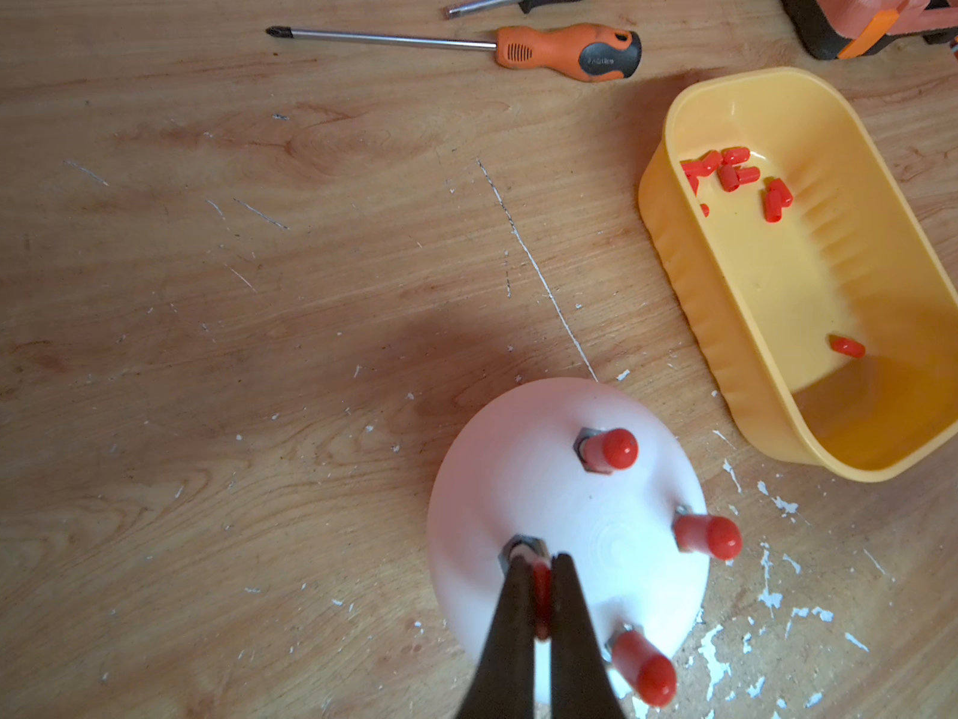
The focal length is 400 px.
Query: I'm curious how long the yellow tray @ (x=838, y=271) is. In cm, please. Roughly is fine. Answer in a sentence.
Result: In real life, the yellow tray @ (x=838, y=271) is about 25 cm long.
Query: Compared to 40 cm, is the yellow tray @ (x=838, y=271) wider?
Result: nope
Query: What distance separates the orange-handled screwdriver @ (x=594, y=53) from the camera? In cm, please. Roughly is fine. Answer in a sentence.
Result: In this image, the depth of the orange-handled screwdriver @ (x=594, y=53) is roughly 29 cm.
